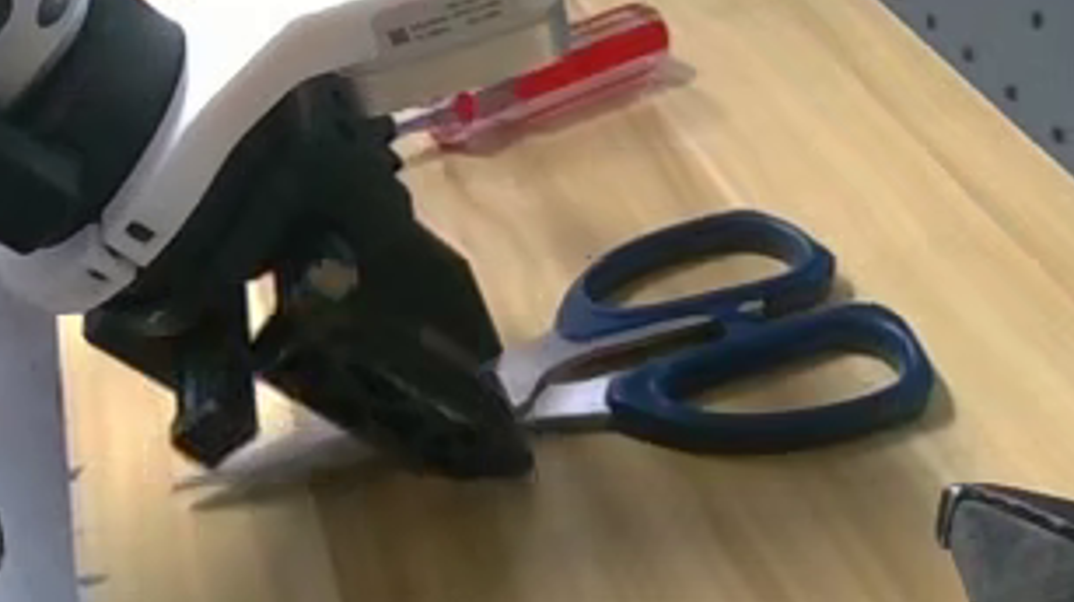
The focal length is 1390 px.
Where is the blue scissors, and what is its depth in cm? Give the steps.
Position in the image: (659, 355)
Edge pixels: (550, 332), (911, 332)
Apparent size = 911 - 550 = 361 px
Actual size ≈ 8.5 cm
Distance from the camera = focal length · actual size / apparent size = 1390 · 8.5 / 361 = 32.7 cm
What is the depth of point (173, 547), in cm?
30.0
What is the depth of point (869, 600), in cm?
27.8
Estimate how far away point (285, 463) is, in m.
0.316
